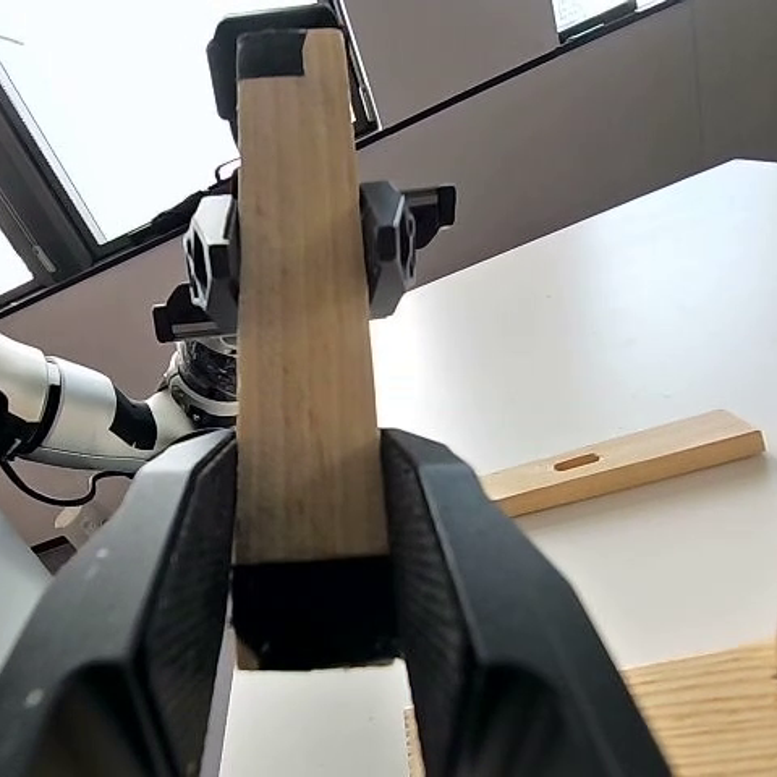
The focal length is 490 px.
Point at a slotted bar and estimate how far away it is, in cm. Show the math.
Position in the image: (619, 455)
Edges: (617, 437), (630, 487)
Size in pixels = √((630 - 617)² + (487 - 437)²) = 52 px
True size ≈ 3.9 cm
Depth = focal length · true size / size in pixels = 490 · 3.9 / 52 = 36.8 cm
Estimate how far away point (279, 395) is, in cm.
10.6
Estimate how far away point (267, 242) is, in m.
0.119
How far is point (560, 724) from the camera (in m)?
0.049
